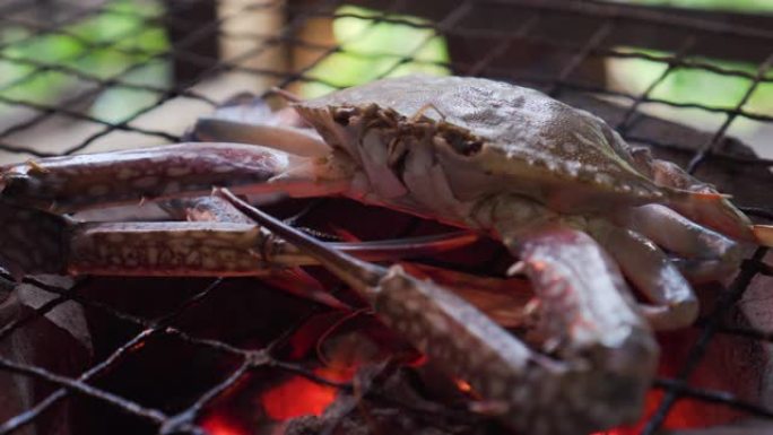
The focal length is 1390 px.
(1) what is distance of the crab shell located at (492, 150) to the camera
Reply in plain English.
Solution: It's 14.3 in away.
